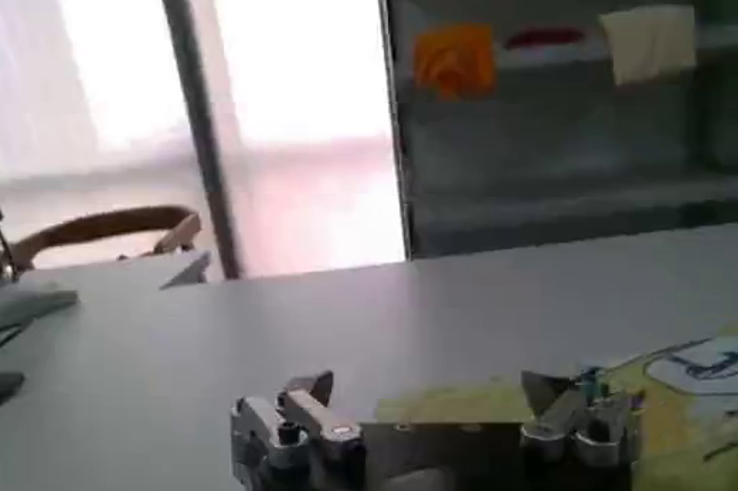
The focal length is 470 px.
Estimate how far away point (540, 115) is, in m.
1.433
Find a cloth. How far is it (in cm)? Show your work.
Position in the image: (649, 31)
Edges: (611, 49), (694, 34)
Span in the image = √((694 - 611)² + (49 - 34)²) = 84 px
True span ≈ 19.2 cm
Distance from the camera = focal length × true span / span in the image = 470 × 19.2 / 84 = 107.4 cm
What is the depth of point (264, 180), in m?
1.701
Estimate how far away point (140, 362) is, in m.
0.418
